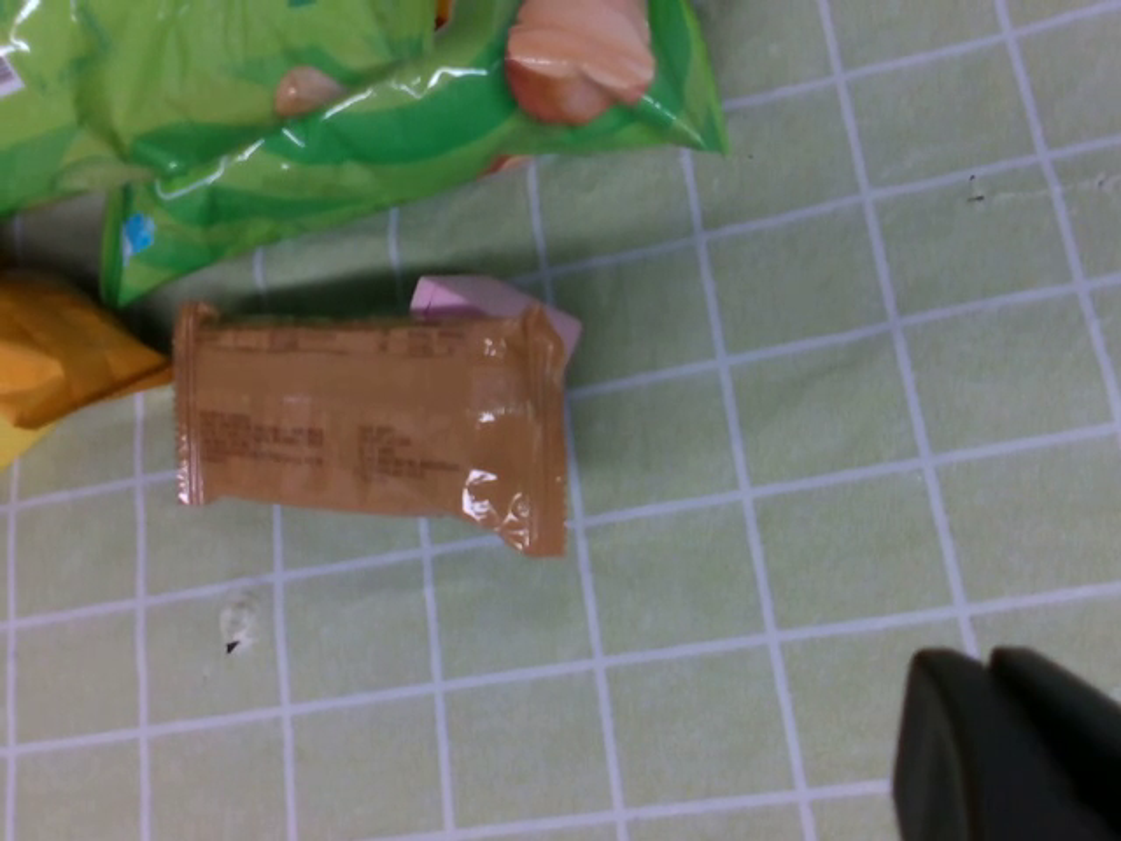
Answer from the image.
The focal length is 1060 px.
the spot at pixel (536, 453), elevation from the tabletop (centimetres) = 4.6
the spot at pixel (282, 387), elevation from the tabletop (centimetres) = 3.6
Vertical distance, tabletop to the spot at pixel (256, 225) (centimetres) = 2.1
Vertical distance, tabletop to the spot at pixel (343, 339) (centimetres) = 4.7
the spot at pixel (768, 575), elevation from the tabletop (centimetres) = 0.0
